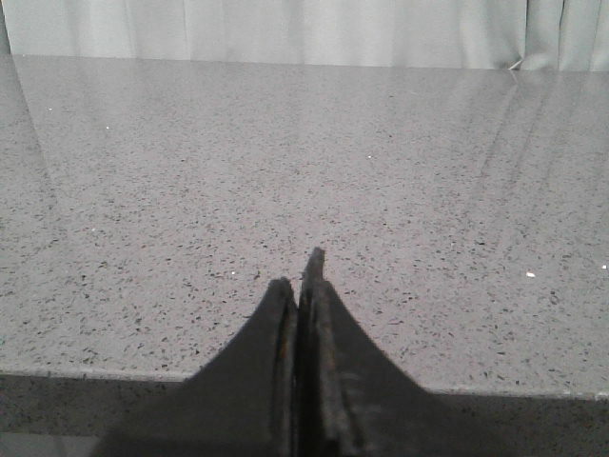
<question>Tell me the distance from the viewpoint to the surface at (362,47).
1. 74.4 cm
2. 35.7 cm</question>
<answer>1</answer>
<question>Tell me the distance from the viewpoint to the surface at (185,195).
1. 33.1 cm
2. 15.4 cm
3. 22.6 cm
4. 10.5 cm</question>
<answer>1</answer>
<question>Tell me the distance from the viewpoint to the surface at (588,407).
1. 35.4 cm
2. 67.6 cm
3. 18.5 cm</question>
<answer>3</answer>
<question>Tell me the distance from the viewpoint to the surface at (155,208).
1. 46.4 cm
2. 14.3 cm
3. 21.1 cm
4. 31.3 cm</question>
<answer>4</answer>
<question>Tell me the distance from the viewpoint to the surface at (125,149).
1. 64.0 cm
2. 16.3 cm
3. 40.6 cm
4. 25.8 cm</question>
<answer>3</answer>
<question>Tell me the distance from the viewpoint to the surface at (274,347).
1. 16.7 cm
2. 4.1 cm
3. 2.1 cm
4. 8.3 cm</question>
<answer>4</answer>
